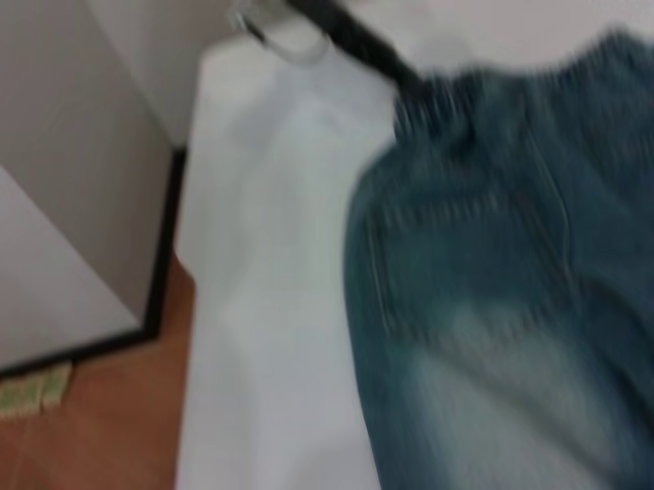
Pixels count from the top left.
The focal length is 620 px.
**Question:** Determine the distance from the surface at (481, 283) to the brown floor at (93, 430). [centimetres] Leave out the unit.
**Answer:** 120.7

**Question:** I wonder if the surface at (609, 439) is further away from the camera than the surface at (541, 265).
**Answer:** no

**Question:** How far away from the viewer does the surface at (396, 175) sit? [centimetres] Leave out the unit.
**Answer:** 49.3

